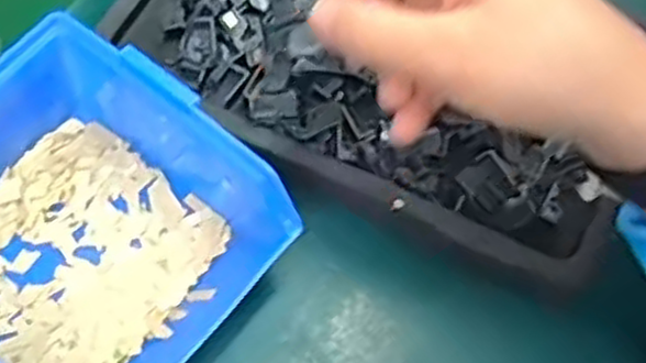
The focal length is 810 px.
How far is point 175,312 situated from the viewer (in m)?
0.330

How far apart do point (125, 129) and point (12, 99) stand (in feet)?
0.199

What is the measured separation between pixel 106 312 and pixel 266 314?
6.7 centimetres

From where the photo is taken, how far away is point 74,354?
32.2 cm

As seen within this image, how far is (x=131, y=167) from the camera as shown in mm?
366

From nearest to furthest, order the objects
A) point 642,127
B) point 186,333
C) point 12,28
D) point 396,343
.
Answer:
point 642,127 < point 186,333 < point 396,343 < point 12,28

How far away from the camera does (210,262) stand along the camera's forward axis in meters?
0.348

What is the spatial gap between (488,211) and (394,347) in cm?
7.0

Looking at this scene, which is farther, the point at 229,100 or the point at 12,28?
the point at 12,28

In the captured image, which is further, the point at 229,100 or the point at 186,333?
the point at 229,100

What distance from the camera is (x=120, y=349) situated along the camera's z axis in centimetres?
32.2

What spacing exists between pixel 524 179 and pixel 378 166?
65 mm

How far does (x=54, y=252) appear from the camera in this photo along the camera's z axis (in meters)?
0.343

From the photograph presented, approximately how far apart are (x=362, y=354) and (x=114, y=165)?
0.139 m

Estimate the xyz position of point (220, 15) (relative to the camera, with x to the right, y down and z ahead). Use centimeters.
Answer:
(-4.8, -7.8, 38.2)

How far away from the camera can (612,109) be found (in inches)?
10.39

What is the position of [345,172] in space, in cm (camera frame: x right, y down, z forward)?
(1.0, -0.4, 35.8)

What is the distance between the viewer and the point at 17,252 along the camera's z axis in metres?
0.342

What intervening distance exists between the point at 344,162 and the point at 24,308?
0.151 m

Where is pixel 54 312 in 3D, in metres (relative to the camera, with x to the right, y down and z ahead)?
(-0.112, 0.055, 0.332)

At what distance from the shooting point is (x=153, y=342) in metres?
0.323

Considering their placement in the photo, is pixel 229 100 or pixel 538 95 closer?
pixel 538 95

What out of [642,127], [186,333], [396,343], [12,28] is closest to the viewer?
[642,127]
